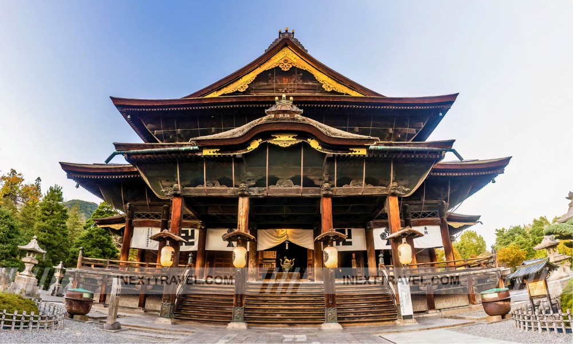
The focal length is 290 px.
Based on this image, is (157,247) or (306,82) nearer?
(157,247)

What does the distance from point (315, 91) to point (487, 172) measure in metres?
11.6

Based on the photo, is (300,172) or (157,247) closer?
(300,172)

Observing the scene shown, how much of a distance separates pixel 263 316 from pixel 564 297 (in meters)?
10.7

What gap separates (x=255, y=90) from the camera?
20562mm

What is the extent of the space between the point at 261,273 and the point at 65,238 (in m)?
26.5

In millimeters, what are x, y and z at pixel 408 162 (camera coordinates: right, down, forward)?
(5630, -435, 13430)

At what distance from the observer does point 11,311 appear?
8516mm

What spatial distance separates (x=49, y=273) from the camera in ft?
100

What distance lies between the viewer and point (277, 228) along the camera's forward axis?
1967cm

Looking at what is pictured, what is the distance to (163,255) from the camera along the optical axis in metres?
11.8

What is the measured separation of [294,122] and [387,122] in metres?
9.49

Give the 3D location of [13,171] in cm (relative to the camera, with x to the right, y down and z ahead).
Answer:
(-3152, -10, 3369)

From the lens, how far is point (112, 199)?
58.5 ft

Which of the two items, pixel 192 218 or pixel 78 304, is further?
pixel 192 218

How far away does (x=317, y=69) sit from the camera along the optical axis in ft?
66.5

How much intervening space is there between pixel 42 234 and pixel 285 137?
3213 cm

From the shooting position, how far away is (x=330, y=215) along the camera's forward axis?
493 inches

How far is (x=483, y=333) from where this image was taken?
8828 millimetres

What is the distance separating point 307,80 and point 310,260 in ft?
41.0

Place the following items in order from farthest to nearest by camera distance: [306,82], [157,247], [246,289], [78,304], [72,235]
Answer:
1. [72,235]
2. [306,82]
3. [157,247]
4. [246,289]
5. [78,304]

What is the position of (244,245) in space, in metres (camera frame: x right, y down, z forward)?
(-1.69, 2.94, 11.74)

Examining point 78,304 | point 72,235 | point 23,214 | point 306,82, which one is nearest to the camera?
point 78,304
